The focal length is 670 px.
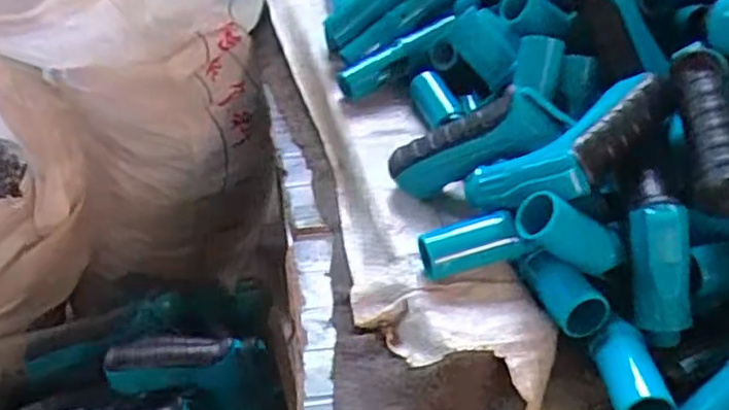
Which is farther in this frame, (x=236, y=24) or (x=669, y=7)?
(x=236, y=24)

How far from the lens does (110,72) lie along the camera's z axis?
63.7cm

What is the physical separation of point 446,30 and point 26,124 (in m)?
0.45

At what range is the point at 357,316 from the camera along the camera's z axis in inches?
17.43

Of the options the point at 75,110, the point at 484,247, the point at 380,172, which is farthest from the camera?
the point at 75,110

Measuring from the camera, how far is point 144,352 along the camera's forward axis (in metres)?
0.57

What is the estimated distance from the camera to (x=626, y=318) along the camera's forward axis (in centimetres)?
39.5

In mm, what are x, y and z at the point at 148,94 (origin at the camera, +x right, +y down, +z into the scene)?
(-213, -109, 665)

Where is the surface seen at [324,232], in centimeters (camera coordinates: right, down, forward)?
(-3.0, 2.1, 51.4)

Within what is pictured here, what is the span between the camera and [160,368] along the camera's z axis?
0.57m

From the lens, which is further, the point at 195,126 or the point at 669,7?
the point at 195,126

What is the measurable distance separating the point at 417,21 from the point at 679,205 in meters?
0.30

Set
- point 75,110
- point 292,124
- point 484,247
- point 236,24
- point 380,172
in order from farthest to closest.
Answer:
1. point 75,110
2. point 236,24
3. point 292,124
4. point 380,172
5. point 484,247

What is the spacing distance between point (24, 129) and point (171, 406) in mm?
353

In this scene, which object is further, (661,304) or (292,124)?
(292,124)

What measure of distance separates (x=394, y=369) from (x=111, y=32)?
1.218ft

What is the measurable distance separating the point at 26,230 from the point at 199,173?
0.722ft

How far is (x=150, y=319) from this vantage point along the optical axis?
25.07 inches

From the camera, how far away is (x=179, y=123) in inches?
27.66

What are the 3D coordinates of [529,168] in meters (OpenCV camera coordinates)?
(0.101, -0.022, 0.414)

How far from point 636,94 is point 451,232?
0.472ft

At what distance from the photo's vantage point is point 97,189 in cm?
82.9

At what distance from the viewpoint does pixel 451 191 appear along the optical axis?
0.47 m
